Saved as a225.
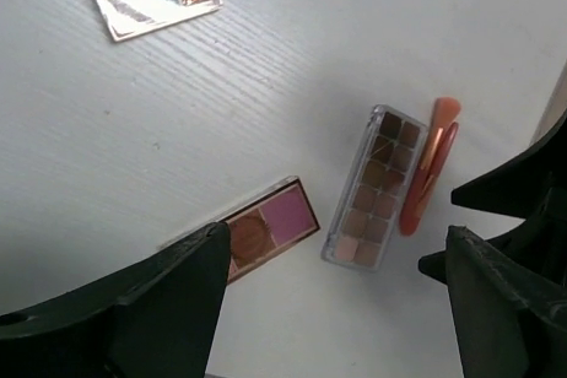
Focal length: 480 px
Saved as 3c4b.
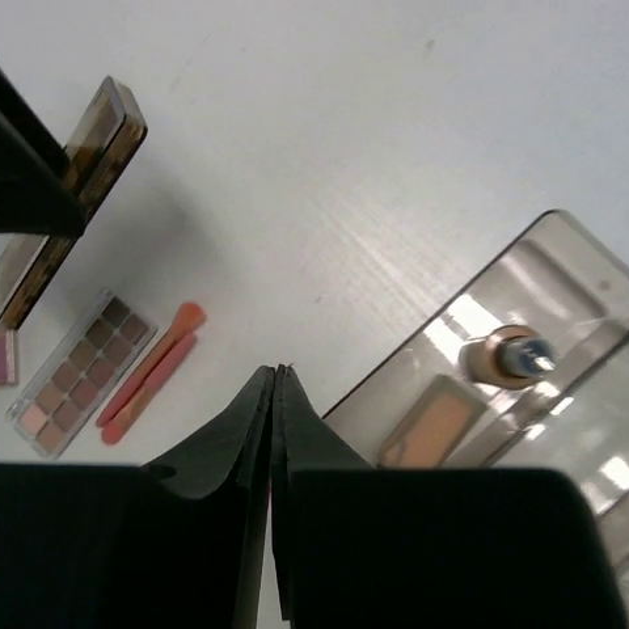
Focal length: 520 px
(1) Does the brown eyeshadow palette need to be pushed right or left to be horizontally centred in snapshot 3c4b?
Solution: Right.
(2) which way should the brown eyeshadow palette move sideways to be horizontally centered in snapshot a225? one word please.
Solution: Left.
